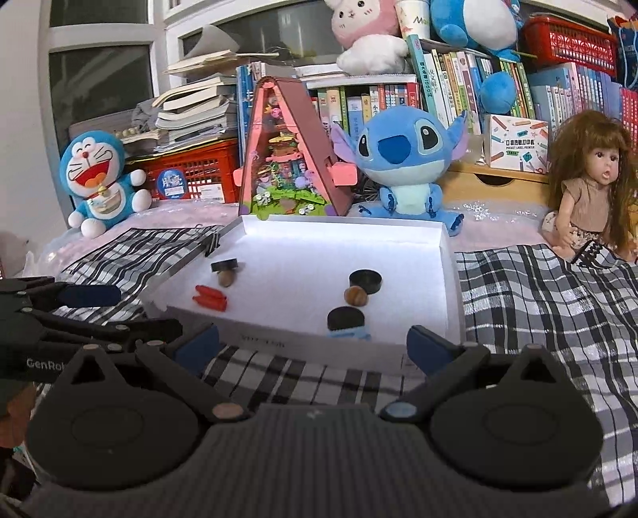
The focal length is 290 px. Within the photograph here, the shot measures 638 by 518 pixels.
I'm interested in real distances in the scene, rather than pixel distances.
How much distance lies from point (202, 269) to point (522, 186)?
20.88 inches

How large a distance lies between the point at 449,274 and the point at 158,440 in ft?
0.960

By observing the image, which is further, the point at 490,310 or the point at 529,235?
the point at 529,235

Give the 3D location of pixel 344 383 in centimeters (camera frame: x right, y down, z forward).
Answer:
(2.2, 9.5, 20.4)

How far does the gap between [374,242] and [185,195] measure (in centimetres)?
47.8

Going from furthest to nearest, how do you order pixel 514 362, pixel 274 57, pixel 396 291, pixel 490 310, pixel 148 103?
pixel 148 103 > pixel 274 57 > pixel 396 291 > pixel 490 310 > pixel 514 362

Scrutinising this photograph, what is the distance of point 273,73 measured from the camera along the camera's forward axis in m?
0.523

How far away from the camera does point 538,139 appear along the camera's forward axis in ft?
1.259

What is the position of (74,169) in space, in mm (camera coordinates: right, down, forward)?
(-530, -185, 476)

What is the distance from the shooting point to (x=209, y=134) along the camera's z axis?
0.530 metres

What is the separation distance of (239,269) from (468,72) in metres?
0.523

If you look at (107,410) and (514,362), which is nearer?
(107,410)

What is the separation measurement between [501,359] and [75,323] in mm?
186

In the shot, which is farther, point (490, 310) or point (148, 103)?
point (148, 103)

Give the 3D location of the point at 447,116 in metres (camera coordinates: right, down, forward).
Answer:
(0.248, -0.257, 0.477)

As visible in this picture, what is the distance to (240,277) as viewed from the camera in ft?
1.128

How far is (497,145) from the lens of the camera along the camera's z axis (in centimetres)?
41.9

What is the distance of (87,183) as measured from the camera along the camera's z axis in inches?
20.04

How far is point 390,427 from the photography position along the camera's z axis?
1.98 inches

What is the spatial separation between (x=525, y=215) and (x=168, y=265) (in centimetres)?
56.6

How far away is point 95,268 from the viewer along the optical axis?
391 millimetres

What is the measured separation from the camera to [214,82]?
48.7 cm

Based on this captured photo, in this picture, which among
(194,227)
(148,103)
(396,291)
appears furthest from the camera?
(148,103)
